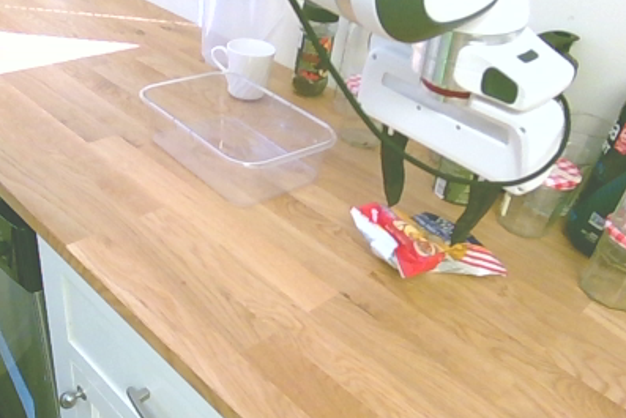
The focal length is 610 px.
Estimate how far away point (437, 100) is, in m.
0.543
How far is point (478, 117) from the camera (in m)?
0.516
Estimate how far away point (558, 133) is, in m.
0.489
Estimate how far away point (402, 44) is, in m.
0.563
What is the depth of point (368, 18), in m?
0.418
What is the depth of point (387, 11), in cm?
40.0
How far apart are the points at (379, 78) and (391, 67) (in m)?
0.021
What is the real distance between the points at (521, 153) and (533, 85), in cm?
5.9
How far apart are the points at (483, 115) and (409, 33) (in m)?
0.136
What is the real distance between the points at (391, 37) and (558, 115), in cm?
16.4
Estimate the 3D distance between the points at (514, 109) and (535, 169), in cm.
5.3
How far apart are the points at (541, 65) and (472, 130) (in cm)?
7.5
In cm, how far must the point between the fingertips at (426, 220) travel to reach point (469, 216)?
6.7
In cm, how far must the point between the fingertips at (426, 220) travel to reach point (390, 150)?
8.3
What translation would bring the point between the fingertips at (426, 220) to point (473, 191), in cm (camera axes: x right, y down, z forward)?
1.9, -2.2, -8.0
